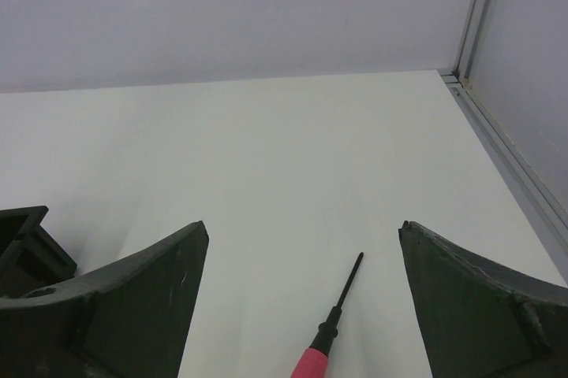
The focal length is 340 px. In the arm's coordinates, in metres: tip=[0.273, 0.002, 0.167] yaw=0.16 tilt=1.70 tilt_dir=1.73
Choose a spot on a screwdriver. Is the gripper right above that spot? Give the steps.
Screwdriver: at (330, 323)
Spot straight below the gripper: (316, 361)
Gap right in the image ≈ 0.011 m
Gap up in the image ≈ 0.033 m
Image right, in the arm's axes = (cos(yaw), sin(yaw)) = (cos(0.16), sin(0.16)) = (0.987, 0.159)
Image up, in the arm's axes = (-sin(yaw), cos(yaw)) = (-0.159, 0.987)
Move = gap right × image right + gap up × image up = 0.011 × (0.987, 0.159) + 0.033 × (-0.159, 0.987) = (0.006, 0.034) m
Goal = tip + move = (0.273, 0.002) + (0.006, 0.034) = (0.279, 0.036) m
Length of the move = √(0.006² + 0.034²) = 0.035 m
Lined up (within 0.02 m)? 0.035 ≥ 0.02, so no
